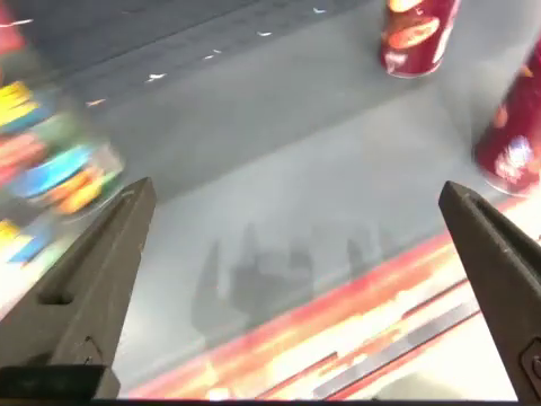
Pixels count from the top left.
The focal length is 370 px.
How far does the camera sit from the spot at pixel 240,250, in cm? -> It's 30.4 cm away.
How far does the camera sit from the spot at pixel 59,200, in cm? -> It's 30.2 cm away.
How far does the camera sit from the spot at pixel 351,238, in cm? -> It's 29.6 cm away.
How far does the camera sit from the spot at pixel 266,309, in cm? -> It's 27.3 cm away.
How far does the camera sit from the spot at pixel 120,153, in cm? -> It's 38.1 cm away.
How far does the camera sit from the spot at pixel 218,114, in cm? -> It's 39.4 cm away.
